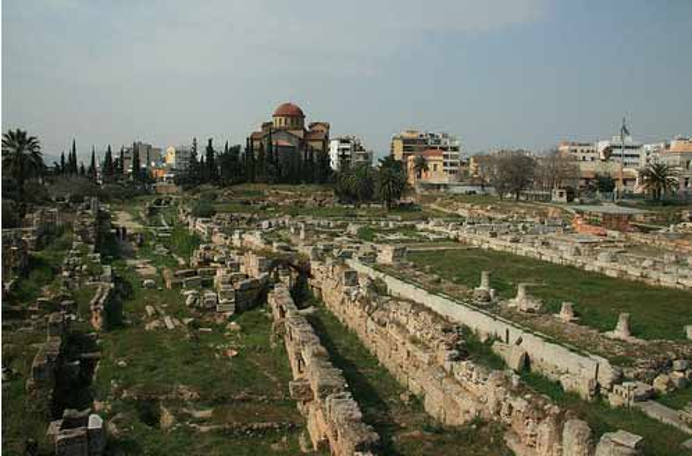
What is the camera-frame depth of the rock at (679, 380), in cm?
1078.9
